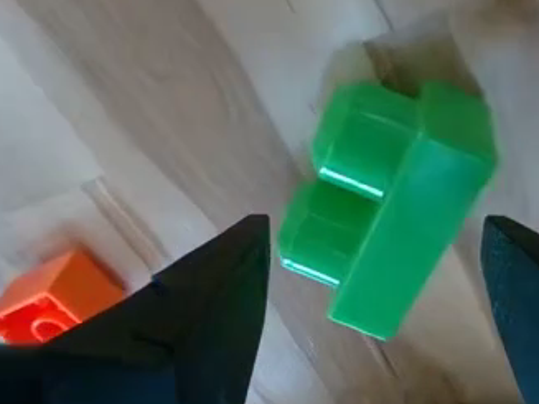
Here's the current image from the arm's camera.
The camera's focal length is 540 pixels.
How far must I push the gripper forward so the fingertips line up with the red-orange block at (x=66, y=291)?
42 millimeters
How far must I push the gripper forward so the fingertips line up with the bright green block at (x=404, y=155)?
13 millimeters
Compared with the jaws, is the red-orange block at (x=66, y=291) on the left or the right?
Left
